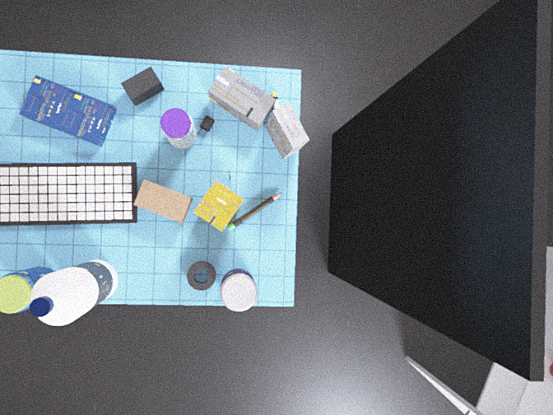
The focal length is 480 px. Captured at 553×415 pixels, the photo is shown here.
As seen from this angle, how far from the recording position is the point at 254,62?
1898mm

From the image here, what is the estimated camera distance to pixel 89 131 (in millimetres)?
995

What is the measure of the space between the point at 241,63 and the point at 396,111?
0.893 metres

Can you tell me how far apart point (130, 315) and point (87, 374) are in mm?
265

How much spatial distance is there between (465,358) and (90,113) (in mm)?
1709

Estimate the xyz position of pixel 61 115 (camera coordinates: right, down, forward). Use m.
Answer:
(-0.442, -0.188, 0.990)

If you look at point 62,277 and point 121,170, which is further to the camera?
point 121,170

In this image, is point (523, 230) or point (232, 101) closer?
point (523, 230)

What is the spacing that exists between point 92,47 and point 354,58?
1.020 meters

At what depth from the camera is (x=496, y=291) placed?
0.718 metres

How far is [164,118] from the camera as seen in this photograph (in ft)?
2.985

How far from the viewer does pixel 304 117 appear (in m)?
1.913

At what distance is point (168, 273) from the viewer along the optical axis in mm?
1043

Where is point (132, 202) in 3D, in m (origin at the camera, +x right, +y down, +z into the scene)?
(-0.305, -0.010, 1.025)

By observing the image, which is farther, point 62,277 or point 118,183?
point 118,183

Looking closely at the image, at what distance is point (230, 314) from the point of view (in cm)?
186.7

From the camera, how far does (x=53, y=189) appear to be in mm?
1006
